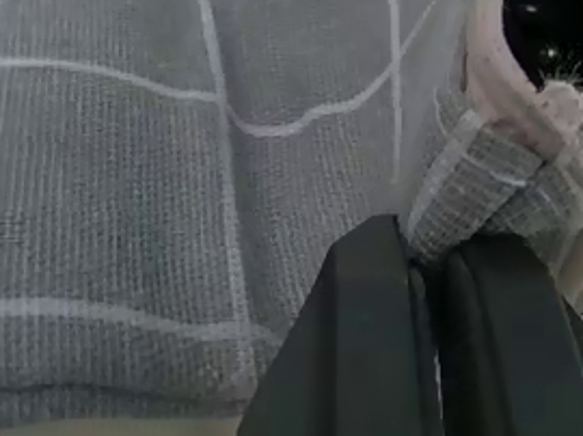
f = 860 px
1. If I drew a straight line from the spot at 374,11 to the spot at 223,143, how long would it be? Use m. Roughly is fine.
Roughly 0.04 metres
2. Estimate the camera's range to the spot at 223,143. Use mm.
Roughly 129 millimetres
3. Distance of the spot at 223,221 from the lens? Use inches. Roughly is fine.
Roughly 5 inches
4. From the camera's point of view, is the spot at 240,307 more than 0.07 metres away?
Yes
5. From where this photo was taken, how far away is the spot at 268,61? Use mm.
Roughly 141 millimetres
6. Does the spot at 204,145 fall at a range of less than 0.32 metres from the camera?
Yes
